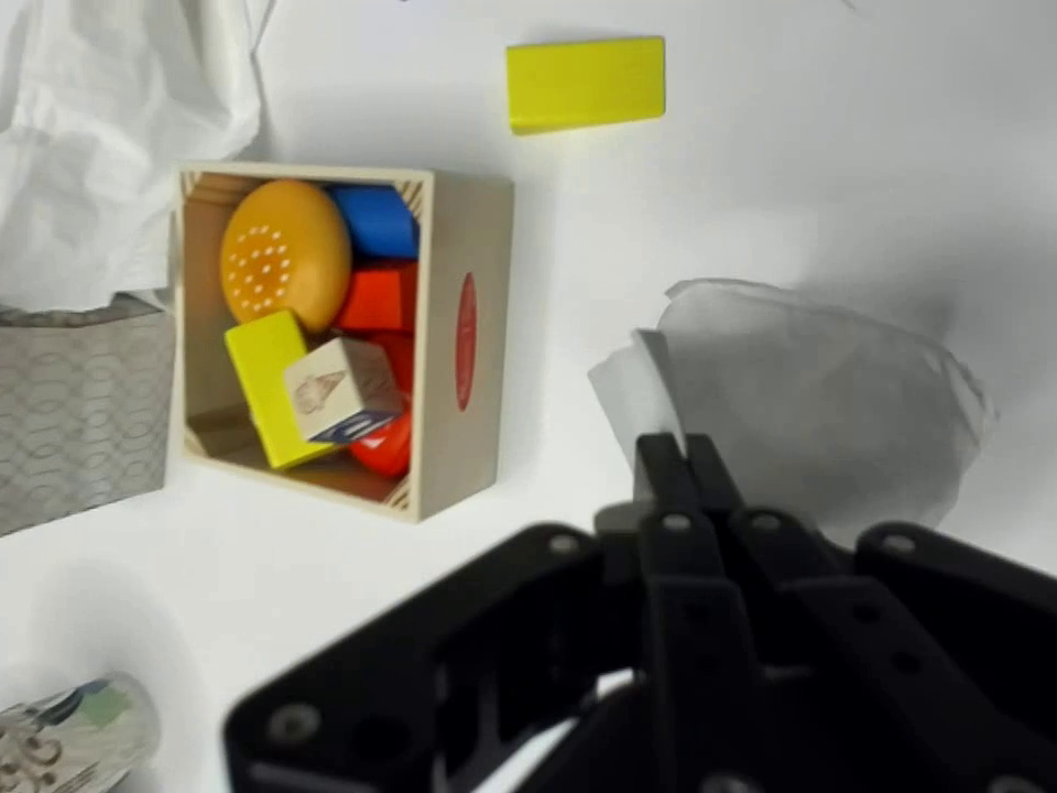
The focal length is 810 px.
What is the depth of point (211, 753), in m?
0.079
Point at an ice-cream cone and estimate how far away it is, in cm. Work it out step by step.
Pixel: (318, 392)
Edge pixels: (299, 408), (337, 371)
Span in pixels = sqrt((337 - 299)**2 + (408 - 371)**2) = 53 px
Real span ~ 2.1 cm
Distance from the camera = focal length * real span / span in pixels = 810 * 2.1 / 53 = 32.1 cm
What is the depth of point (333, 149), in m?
0.378
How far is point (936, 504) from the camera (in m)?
0.172
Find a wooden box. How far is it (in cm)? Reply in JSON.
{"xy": [471, 457], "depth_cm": 34.0}
